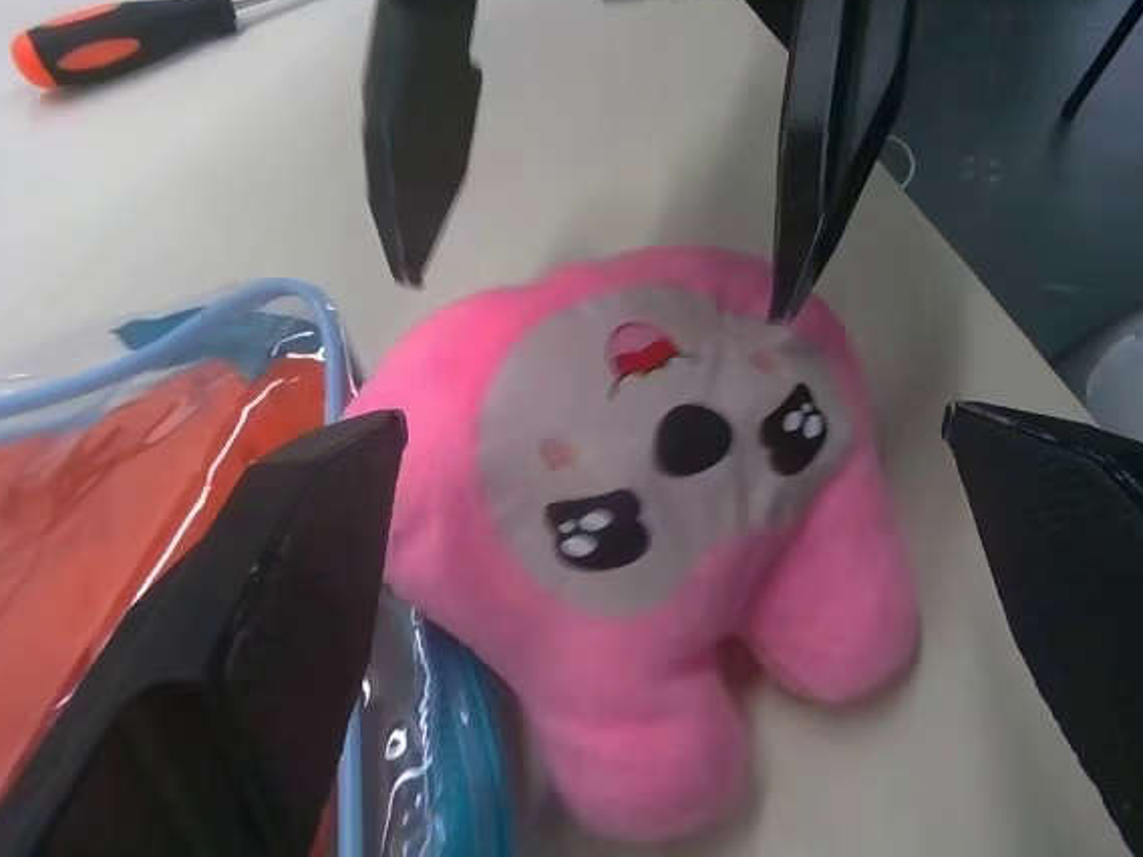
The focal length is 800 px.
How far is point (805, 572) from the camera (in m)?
0.147
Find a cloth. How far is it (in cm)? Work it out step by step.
Location: (642, 483)
Endpoints: (412, 605), (883, 486)
Size in pixels = sqrt((883 - 412)^2 + (605 - 486)^2) = 486 px
Real size: about 9.0 cm
Distance from the camera = focal length * real size / size in pixels = 800 * 9.0 / 486 = 14.8 cm
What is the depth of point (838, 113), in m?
0.114
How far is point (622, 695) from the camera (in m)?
0.134
